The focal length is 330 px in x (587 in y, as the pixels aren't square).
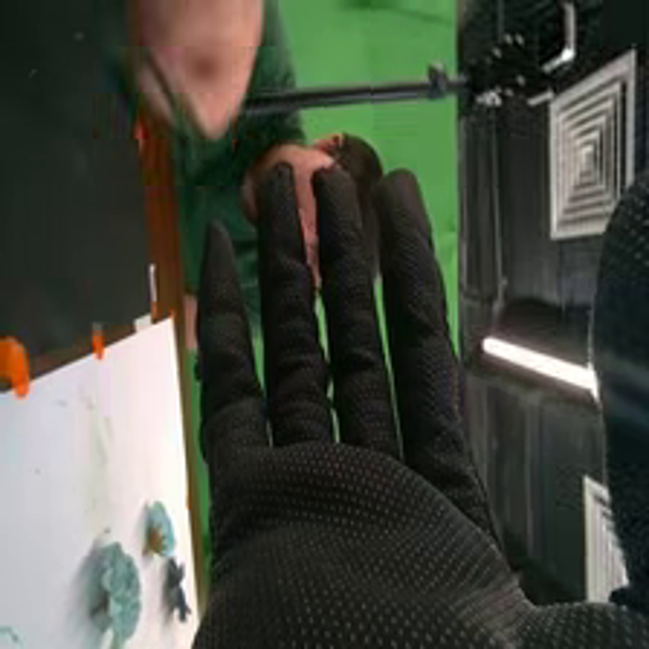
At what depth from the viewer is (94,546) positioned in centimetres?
23.8

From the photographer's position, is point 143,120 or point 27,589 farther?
point 143,120

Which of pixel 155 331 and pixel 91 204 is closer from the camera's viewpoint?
pixel 91 204

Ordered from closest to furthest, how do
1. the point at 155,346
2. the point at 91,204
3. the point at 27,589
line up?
the point at 27,589 < the point at 91,204 < the point at 155,346

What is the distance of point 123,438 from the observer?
290 millimetres

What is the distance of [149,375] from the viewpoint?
357 mm

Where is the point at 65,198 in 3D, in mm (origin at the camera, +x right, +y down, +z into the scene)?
(-189, -50, 233)

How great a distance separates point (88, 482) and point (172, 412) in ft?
0.625

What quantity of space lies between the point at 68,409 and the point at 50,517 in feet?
0.133

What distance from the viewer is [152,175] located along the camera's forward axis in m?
0.406

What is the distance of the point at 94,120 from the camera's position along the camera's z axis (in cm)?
27.8

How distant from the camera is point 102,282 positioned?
0.898 feet

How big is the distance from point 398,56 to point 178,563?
47.51 inches

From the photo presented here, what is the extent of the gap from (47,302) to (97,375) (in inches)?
2.23

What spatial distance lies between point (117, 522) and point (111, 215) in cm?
15.3

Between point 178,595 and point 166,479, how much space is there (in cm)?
7.7

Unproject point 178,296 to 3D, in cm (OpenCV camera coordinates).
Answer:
(-22.3, -2.1, 48.8)

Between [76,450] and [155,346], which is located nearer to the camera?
[76,450]

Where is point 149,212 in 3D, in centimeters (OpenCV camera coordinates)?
(-21.3, -7.4, 38.9)

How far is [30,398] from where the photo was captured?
0.616 feet

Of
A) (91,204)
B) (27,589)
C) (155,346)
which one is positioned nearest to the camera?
(27,589)

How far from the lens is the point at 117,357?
0.289m

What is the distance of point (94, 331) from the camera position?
0.841ft
